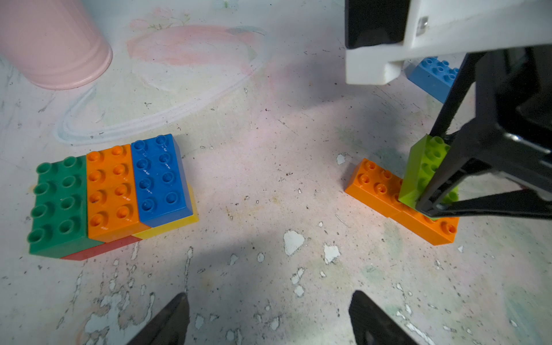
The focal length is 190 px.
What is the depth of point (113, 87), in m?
0.222
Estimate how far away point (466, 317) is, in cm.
16.2
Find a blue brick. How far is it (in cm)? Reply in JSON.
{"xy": [162, 187], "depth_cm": 14.3}
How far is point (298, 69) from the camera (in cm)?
25.3
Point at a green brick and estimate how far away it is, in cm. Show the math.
Position in the image: (428, 151)
Edges: (399, 200), (437, 136)
Size in pixels = sqrt((437 - 399)^2 + (200 - 136)^2) = 74 px
Actual size: about 5.8 cm
Depth = focal length * actual size / size in pixels = 190 * 5.8 / 74 = 14.9 cm
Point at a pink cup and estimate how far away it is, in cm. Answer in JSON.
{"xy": [54, 44], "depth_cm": 18.6}
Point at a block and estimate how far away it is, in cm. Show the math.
Position in the image: (113, 218)
Edges: (99, 151), (120, 238)
Size in pixels = sqrt((120 - 99)^2 + (238 - 151)^2) = 89 px
Actual size: about 6.4 cm
Depth = focal length * actual size / size in pixels = 190 * 6.4 / 89 = 13.7 cm
